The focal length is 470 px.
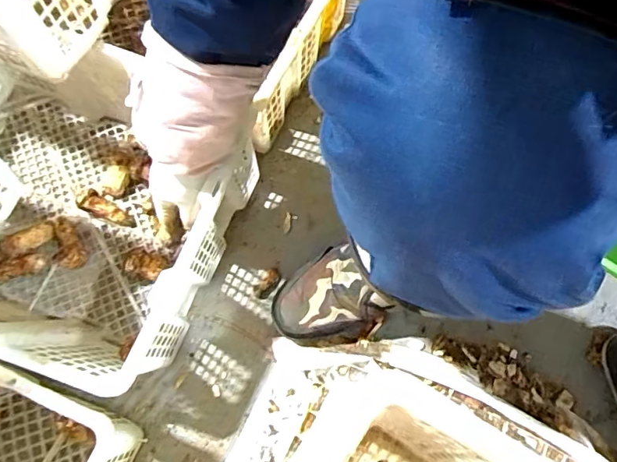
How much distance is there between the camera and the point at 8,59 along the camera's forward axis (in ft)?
1.802

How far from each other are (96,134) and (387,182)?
68.7 centimetres

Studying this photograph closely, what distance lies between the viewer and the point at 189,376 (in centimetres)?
63.2

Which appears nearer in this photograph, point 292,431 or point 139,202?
point 292,431

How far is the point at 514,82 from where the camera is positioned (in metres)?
0.154

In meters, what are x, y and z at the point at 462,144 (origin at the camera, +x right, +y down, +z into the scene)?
(0.054, -0.030, 0.159)

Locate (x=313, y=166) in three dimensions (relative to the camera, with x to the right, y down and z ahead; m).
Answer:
(0.010, -0.098, 0.716)

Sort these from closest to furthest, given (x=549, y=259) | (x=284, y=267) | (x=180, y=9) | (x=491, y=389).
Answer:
(x=549, y=259), (x=180, y=9), (x=491, y=389), (x=284, y=267)

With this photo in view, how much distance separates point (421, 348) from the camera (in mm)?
623

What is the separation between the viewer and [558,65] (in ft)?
0.504

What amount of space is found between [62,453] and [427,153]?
639 mm

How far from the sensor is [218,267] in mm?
679

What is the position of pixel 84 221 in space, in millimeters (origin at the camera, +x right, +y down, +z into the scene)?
(-320, -13, 704)

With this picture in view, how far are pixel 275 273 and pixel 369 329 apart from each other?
0.153 metres

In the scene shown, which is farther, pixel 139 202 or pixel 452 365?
pixel 139 202

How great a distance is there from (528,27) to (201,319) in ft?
1.917

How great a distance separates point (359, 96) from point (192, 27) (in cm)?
25.3

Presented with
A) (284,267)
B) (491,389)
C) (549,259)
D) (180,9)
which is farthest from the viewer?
(284,267)

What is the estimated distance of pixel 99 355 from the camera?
1.888ft

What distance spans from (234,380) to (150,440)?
0.126 m

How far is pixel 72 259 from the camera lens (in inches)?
26.30

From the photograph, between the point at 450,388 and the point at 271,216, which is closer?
the point at 450,388

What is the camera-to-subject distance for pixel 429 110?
161 mm
